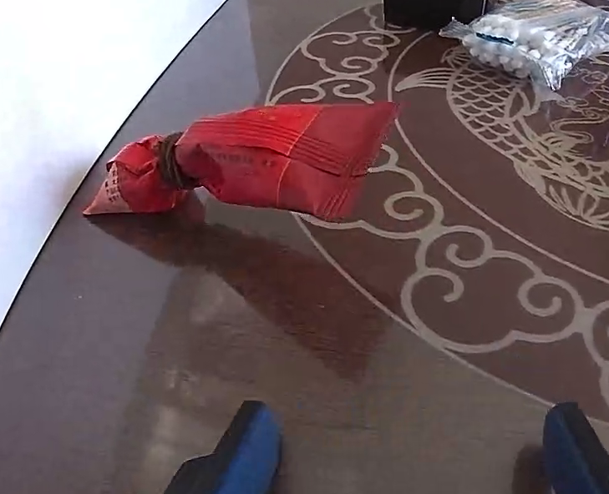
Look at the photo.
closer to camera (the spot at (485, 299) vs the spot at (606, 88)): the spot at (485, 299)
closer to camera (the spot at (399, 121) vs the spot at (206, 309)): the spot at (206, 309)
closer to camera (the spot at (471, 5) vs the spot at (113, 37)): the spot at (113, 37)
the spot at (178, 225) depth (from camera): 7.2 inches
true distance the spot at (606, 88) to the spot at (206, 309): 8.6 inches
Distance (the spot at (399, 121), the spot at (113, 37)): 5.3 inches
